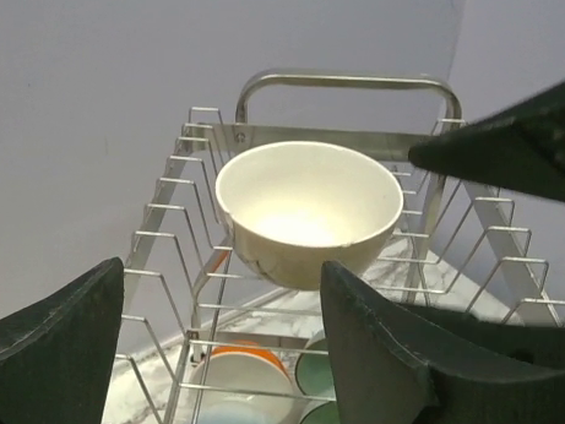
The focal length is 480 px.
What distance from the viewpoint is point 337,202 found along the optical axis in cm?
34.2

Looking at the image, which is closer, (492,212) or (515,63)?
(492,212)

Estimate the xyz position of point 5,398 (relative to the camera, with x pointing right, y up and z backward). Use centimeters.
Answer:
(-4.3, -2.9, -7.1)

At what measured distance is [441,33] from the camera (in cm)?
72.6

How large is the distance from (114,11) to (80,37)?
4.1cm

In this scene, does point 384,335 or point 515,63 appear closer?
point 384,335

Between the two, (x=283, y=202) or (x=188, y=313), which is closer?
(x=283, y=202)

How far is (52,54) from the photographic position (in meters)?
0.425

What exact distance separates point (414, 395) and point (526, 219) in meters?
0.760

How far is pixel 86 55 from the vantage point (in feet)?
1.455

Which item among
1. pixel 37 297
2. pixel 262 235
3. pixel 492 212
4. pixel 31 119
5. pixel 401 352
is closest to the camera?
pixel 401 352

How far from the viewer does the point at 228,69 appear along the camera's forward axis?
544 mm

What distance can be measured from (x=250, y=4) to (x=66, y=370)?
50.0cm

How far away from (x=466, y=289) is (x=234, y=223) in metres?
0.635

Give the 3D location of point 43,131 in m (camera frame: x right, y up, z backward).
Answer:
(-0.234, 0.079, -0.451)

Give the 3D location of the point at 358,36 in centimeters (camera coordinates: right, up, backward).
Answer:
(9.8, 22.9, -63.4)

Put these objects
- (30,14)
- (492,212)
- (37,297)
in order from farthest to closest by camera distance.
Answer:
(37,297), (30,14), (492,212)

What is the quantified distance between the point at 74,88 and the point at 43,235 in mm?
166

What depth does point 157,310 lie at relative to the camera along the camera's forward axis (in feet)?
2.181

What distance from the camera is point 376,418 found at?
8.9 centimetres

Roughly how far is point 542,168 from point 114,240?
1.583ft

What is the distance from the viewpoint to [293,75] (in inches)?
16.79

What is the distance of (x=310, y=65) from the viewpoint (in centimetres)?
61.2
